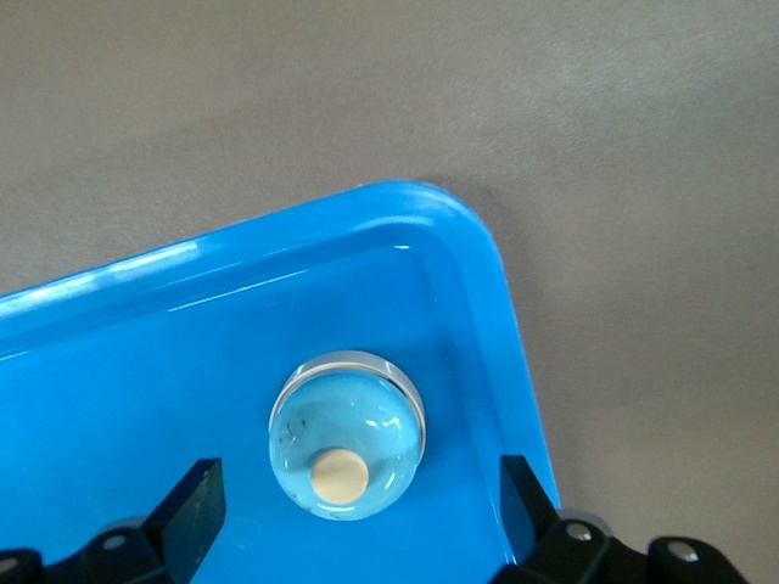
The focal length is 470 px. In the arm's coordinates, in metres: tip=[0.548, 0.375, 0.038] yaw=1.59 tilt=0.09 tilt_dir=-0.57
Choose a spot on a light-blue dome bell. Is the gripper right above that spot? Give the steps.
Light-blue dome bell: at (346, 436)
Where the gripper would land: (361, 465)
Error right in the image ≈ -0.006 m
Error up in the image ≈ 0.010 m
Image right, in the arm's axes = (cos(yaw), sin(yaw)) = (cos(1.59), sin(1.59)) = (-0.019, 1.000)
Image up, in the arm's axes = (-sin(yaw), cos(yaw)) = (-1.000, -0.019)
Move = error right × image right + error up × image up = -0.006 × (-0.019, 1.000) + 0.010 × (-1.000, -0.019) = (-0.010, -0.006) m
Target = tip + move = (0.548, 0.375) + (-0.010, -0.006) = (0.538, 0.369) m
Distance to move = √((-0.010)² + (-0.006)²) = 0.012 m
Lined up (within 0.02 m)? 0.012 < 0.02, so yes
